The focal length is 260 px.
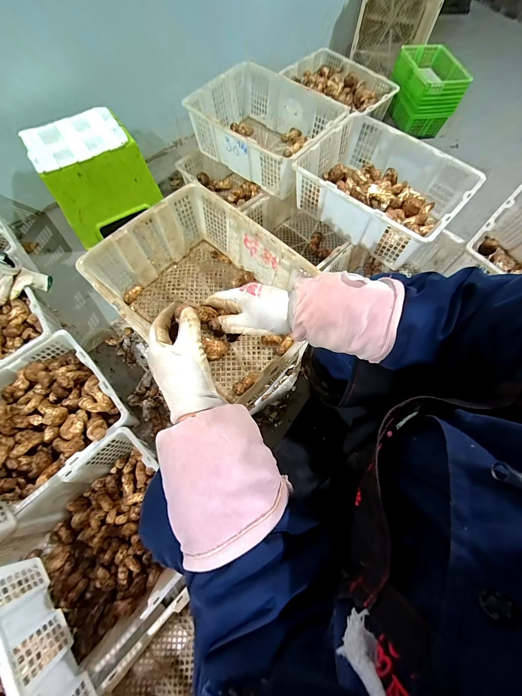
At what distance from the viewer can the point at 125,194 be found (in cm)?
100.5

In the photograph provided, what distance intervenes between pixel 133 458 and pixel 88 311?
0.573 m

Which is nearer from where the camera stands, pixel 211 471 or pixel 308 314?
pixel 211 471

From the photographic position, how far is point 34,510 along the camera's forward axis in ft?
2.049

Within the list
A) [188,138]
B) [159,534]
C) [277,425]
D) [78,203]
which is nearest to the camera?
[159,534]

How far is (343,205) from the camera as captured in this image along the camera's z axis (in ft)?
2.557

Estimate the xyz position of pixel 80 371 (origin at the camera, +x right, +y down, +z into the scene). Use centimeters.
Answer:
(-51.5, 6.8, 75.3)

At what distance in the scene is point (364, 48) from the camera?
1.605 metres

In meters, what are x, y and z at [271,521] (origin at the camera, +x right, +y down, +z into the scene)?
(0.010, 0.162, 0.245)

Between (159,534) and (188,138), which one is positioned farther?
(188,138)

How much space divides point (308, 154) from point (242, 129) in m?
0.467

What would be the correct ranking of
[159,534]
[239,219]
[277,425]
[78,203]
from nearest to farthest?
[159,534] < [239,219] < [277,425] < [78,203]

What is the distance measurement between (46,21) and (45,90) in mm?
239

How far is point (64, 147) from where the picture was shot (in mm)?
872

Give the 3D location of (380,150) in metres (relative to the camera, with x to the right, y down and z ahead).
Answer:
(0.408, -0.671, 0.894)

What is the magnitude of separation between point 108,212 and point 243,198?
0.531 meters

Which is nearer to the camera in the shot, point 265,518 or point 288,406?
point 265,518

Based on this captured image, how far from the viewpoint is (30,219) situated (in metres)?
1.133

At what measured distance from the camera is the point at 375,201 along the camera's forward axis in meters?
0.860

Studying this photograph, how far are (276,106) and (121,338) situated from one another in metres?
1.116

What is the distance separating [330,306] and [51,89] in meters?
1.801

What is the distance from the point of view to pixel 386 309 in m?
0.324

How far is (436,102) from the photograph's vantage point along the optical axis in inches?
49.23
